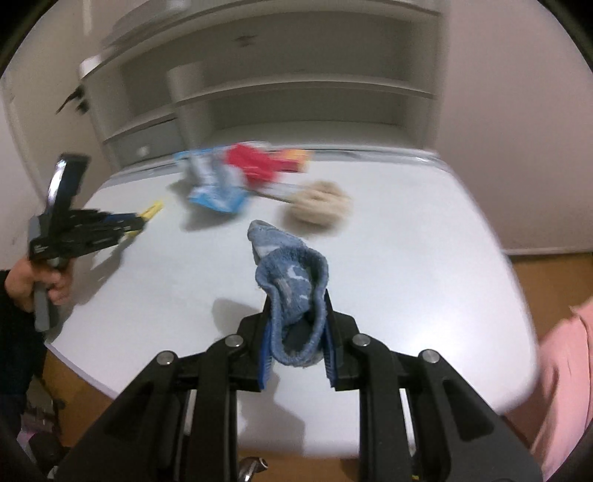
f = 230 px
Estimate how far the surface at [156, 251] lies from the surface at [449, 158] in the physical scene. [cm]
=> Around 76.6 cm
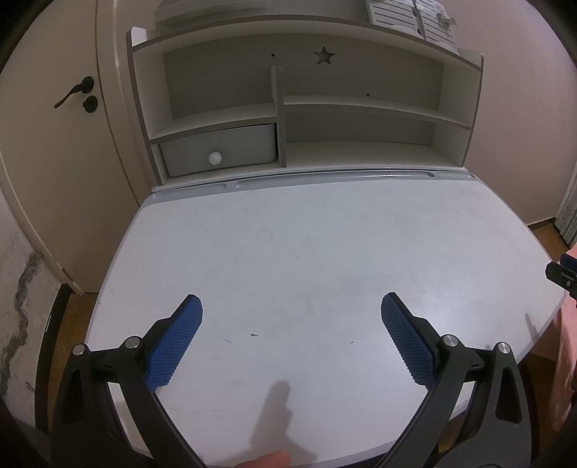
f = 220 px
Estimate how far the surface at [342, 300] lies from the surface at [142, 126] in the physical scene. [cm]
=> Around 43.0 cm
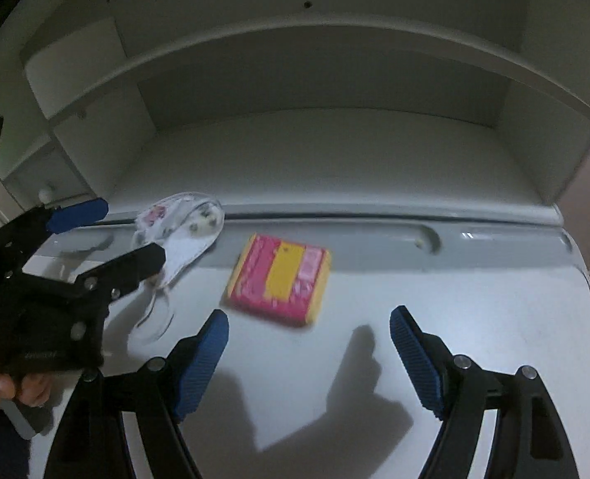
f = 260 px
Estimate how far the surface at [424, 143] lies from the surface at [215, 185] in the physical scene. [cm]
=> Around 22.0 cm
